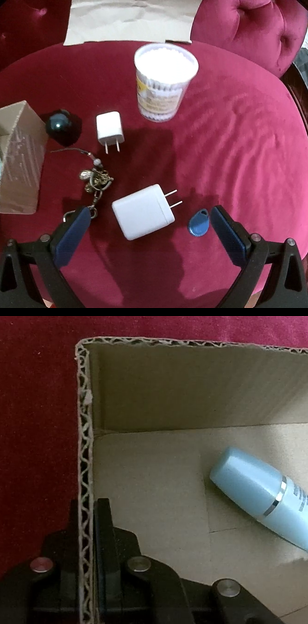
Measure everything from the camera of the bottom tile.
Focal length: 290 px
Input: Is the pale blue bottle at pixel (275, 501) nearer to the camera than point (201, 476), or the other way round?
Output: The closer one is the pale blue bottle at pixel (275, 501).
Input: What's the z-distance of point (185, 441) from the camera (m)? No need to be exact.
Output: Roughly 0.15 meters from the viewpoint.
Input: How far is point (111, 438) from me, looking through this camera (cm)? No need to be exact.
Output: It's about 14 centimeters away.
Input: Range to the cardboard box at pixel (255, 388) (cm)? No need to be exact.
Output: Roughly 12 centimeters from the viewpoint.
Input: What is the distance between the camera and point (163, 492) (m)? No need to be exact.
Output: About 0.14 meters from the camera.
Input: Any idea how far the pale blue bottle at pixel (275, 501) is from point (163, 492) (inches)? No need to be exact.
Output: 2 inches
